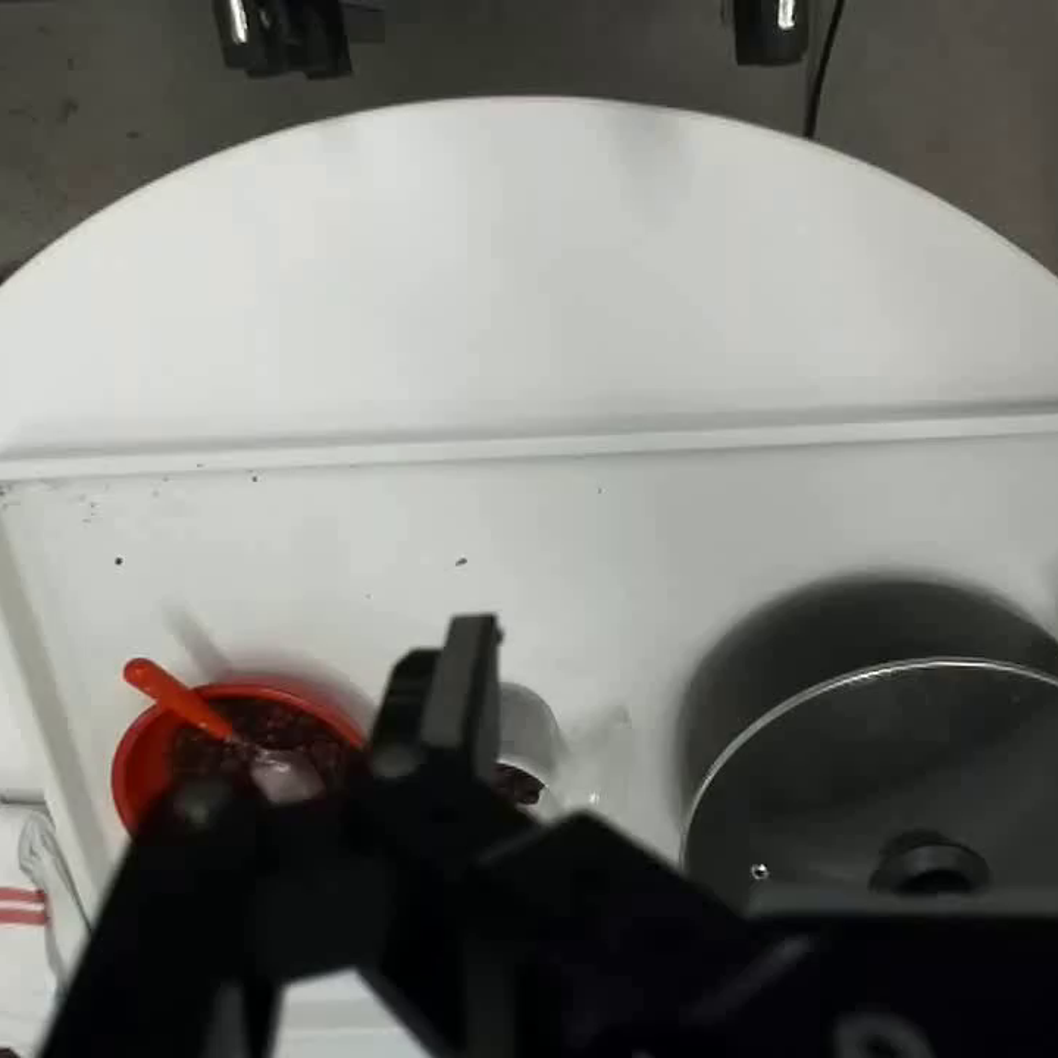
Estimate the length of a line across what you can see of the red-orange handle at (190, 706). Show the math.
Physical size: about 7.5 cm
Edges: (128, 663), (236, 739)
Size in pixels = sqrt((236 - 128)^2 + (739 - 663)^2) = 132 px
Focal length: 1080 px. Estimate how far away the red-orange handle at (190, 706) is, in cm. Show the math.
Depth = focal length * physical size / size in pixels = 1080 * 7.5 / 132 = 61.4 cm
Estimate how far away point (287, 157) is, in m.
0.525
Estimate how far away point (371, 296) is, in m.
0.554
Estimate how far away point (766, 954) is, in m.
0.083
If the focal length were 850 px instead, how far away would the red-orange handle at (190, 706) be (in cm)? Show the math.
Depth = focal length * physical size / size in pixels = 850 * 7.5 / 132 = 48.3 cm
